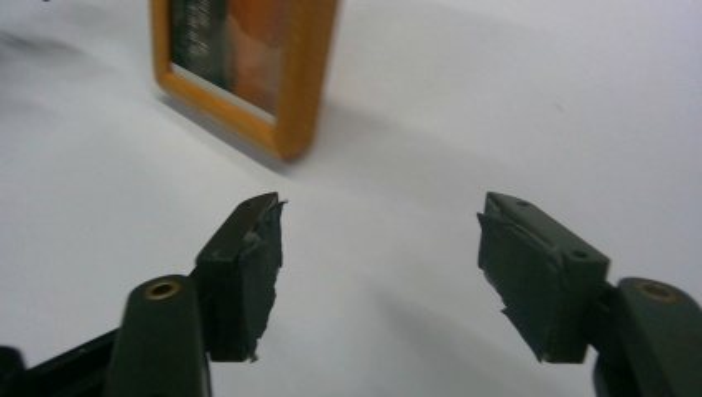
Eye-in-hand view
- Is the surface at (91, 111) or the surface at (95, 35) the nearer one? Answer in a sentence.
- It's the surface at (91, 111).
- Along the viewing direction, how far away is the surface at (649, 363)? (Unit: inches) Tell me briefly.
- Depth: 2.0in.
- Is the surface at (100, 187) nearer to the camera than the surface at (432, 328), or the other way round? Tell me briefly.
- The surface at (432, 328).
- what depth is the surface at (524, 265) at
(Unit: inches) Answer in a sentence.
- The surface at (524, 265) sits about 3.1in away.
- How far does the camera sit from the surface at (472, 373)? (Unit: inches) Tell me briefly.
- Looks like 5.0in.
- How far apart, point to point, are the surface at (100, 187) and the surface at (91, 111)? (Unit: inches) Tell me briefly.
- Around 2.8in, point to point.
